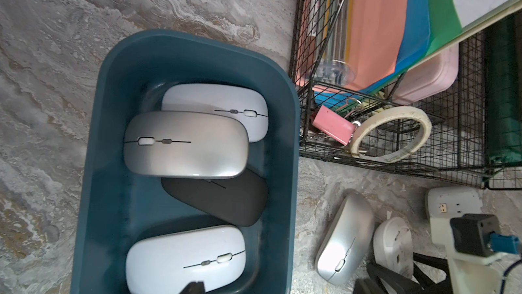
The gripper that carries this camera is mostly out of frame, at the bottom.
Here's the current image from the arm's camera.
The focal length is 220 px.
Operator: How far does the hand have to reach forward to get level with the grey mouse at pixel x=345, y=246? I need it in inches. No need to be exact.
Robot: Around 5 inches to go.
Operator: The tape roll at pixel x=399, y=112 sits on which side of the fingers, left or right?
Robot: Right, as far as I can tell.
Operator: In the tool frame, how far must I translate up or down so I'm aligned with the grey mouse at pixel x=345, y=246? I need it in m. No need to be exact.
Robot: The TCP, moving up or down in the end effector's frame to center on the grey mouse at pixel x=345, y=246, needs to go 0.12 metres down.
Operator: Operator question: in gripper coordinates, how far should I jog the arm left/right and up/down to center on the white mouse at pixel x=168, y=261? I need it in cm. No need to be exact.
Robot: It's 10 centimetres left and 8 centimetres down in the gripper's frame.
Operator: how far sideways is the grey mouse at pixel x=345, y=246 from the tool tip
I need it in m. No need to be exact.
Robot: About 0.08 metres right.
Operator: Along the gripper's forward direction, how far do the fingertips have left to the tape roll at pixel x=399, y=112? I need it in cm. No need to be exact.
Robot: 17 centimetres or so.
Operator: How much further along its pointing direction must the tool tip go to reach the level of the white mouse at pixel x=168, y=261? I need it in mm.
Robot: About 83 millimetres, forward only.
